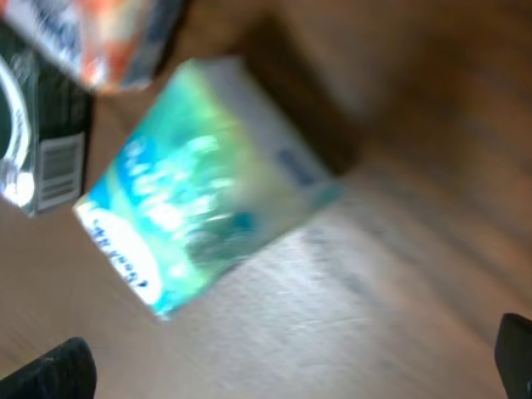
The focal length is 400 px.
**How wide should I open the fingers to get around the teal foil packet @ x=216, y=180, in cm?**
4.6 centimeters.

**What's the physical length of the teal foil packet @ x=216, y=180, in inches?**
2.8 inches.

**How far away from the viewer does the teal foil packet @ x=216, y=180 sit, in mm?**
99 millimeters.

